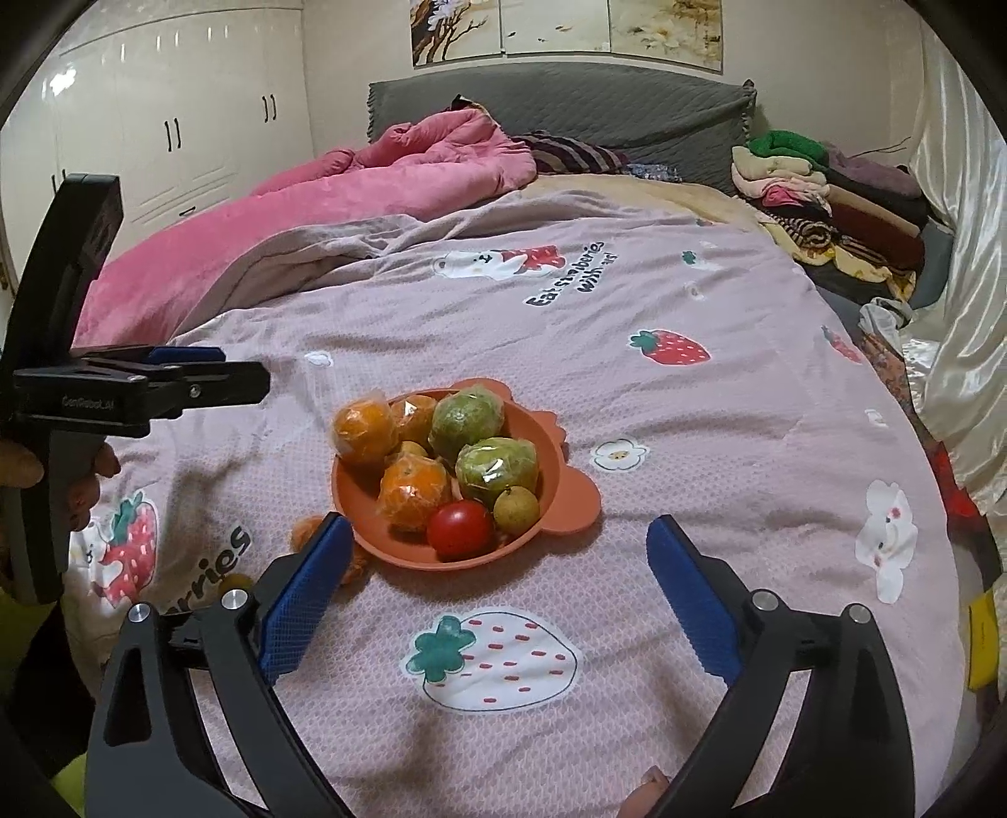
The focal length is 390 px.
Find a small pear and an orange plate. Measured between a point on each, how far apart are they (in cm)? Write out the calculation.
Small pear: pixel (517, 510), depth ≈ 18.0 cm
Orange plate: pixel (569, 499), depth ≈ 19.2 cm
Difference in the image plane ≈ 2.8 cm
Depth difference = 19.2 - 18.0 = 1.2 cm
Total distance = sqrt(difference in the image plane^2 + depth difference^2) = sqrt(2.8^2 + 1.2^2) = 3.0 cm
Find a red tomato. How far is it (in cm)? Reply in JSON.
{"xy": [459, 528], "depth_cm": 18.2}
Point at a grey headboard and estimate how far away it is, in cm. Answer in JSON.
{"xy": [566, 106], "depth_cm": 144.7}
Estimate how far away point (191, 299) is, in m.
0.363
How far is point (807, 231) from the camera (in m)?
0.923
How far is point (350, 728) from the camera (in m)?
0.121
